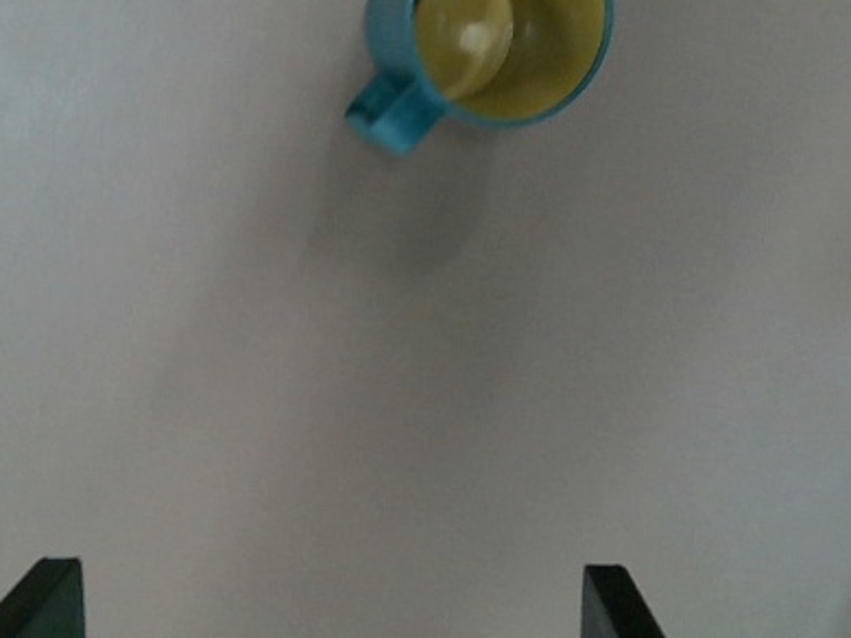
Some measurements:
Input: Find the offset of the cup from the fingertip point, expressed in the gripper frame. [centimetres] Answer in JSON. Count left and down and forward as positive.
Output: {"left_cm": -5.8, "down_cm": -15.2, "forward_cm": 24.5}
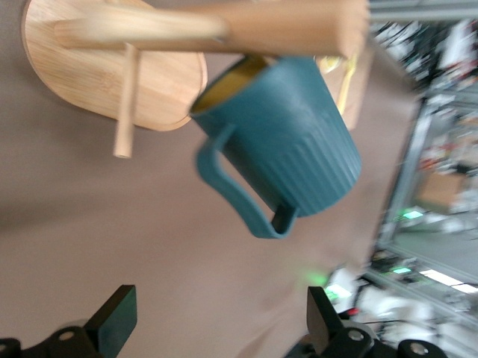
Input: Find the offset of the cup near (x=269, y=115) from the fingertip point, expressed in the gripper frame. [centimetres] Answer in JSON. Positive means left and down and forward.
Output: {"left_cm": -2.6, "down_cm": -9.9, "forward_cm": 0.3}
